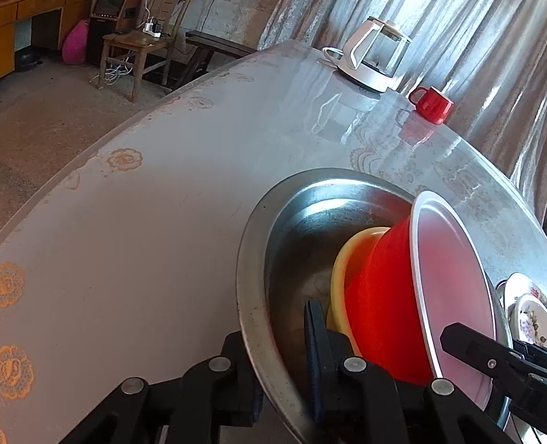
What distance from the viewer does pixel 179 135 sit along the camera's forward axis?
22.1 centimetres

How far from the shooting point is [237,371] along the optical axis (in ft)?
0.244

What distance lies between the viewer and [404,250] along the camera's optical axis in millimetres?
98

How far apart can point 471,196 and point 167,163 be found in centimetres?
47.8

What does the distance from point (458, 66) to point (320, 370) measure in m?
2.015

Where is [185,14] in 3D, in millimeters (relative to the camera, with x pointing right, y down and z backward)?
(-646, -1486, -1573)

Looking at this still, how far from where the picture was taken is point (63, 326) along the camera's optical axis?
100 millimetres

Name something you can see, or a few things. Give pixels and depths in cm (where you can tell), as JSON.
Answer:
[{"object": "steel basin", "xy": [289, 234], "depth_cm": 13.8}, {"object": "yellow bowl", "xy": [347, 253]}, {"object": "red bowl", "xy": [382, 294], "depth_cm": 9.9}]

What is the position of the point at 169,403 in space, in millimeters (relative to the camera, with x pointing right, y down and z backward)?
(-29, 49, -63)

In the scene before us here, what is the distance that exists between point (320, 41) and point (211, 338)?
193.5 cm

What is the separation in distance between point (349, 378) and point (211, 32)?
7.371 ft

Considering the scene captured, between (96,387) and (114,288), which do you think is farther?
(114,288)

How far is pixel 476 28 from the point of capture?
1.127m

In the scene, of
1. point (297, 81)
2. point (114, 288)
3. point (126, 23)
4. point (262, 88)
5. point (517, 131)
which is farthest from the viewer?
point (126, 23)

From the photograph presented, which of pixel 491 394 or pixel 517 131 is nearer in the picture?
pixel 491 394

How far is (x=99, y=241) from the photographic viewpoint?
137mm

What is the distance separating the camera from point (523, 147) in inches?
50.16

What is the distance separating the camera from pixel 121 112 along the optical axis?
4.941 ft
